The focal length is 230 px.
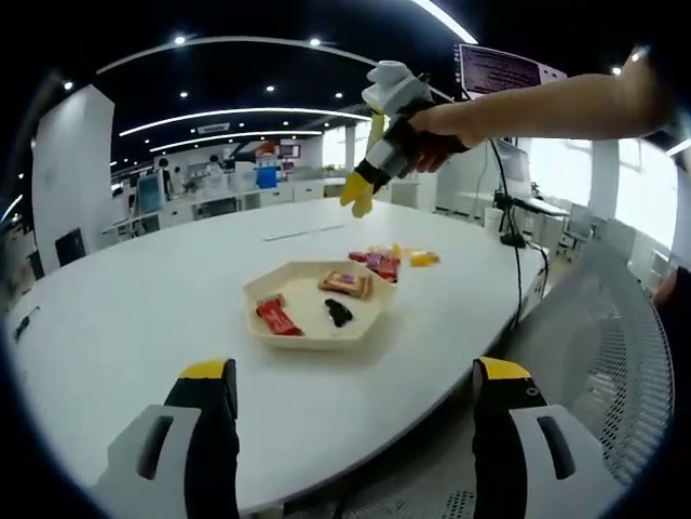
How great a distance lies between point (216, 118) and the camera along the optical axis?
4004 millimetres

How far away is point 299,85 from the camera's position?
10.833 ft

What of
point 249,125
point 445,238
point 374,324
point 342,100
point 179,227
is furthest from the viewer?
point 249,125

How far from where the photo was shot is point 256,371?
0.206 metres

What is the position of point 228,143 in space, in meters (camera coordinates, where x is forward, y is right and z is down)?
(4.804, -3.352, -3.212)

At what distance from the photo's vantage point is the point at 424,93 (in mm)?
205

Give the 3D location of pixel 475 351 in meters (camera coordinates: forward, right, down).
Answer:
(0.230, 0.146, 0.105)

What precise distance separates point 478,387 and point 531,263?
1.906ft

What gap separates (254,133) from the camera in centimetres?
485.3

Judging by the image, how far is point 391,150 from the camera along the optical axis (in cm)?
22.8

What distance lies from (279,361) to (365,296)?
0.160 meters

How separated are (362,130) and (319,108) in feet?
3.946

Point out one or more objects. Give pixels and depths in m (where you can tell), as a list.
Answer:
- brown wrapped snack [346,283]: 0.345 m
- mesh chair [615,357]
- red wrapped snack [278,316]: 0.266 m
- cream hexagonal tray [367,324]

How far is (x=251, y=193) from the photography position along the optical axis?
2.222 metres

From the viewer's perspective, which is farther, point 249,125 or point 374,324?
point 249,125

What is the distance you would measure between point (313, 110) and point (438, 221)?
16.728ft

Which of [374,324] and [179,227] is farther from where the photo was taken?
[179,227]

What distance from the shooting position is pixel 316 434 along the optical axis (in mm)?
147
